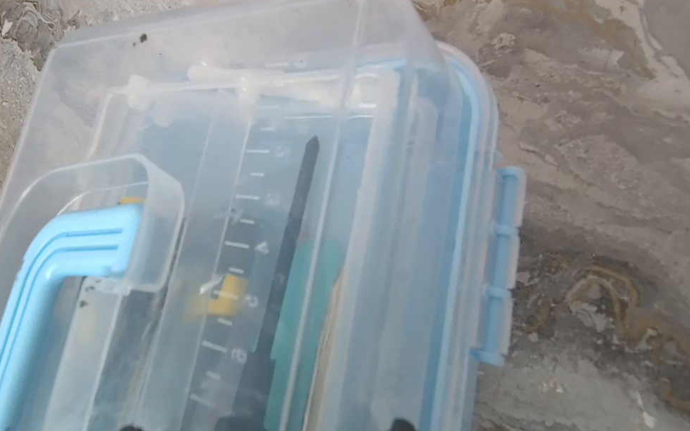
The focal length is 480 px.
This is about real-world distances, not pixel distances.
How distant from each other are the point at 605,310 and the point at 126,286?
0.16 metres

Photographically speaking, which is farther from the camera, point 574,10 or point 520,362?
point 574,10

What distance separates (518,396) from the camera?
190 mm

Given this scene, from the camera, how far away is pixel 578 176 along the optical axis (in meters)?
0.20

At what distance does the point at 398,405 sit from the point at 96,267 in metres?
0.08

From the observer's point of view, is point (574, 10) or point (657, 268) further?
point (574, 10)

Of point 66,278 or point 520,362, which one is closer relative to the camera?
point 66,278

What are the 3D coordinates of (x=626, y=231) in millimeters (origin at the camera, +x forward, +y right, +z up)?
(191, 96, -4)

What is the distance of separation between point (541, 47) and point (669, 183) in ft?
0.23

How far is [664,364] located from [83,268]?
0.18 meters

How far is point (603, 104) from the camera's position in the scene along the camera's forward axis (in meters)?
0.20

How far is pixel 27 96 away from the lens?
0.39 metres

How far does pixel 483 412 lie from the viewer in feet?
0.63

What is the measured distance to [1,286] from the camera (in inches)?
5.55

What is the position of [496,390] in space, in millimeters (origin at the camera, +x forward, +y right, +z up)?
(193, 52, -59)

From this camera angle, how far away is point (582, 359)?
18.6 centimetres

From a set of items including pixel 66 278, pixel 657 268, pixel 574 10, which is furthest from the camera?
pixel 574 10

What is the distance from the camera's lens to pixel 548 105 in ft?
0.70

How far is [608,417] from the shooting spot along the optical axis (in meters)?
0.18

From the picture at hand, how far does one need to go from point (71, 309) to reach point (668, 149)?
0.21 metres

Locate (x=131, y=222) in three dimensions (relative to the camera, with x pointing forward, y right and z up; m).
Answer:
(0.119, -0.057, -0.002)

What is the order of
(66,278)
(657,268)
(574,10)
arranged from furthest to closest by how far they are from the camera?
(574,10), (657,268), (66,278)

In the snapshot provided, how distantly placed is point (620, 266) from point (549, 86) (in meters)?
0.07
